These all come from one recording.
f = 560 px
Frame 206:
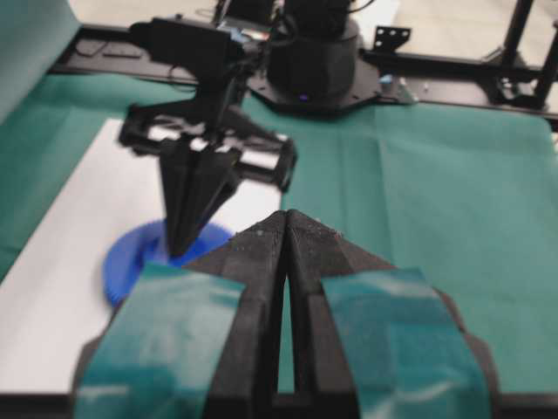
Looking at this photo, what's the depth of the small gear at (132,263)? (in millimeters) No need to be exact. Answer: 470
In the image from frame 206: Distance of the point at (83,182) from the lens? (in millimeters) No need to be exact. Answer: 577
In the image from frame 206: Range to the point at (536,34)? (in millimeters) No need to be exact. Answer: 3253
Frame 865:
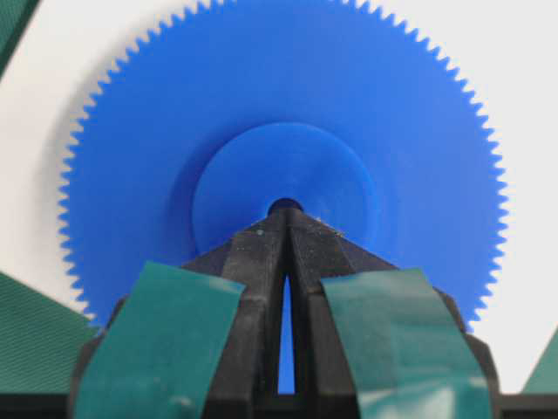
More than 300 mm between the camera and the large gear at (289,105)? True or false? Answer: false
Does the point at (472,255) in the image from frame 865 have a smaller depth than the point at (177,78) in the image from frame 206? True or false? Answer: true
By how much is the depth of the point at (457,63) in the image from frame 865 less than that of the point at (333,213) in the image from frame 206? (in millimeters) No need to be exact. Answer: 358
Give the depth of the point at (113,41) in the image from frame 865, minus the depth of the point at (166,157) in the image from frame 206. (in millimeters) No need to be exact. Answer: -208
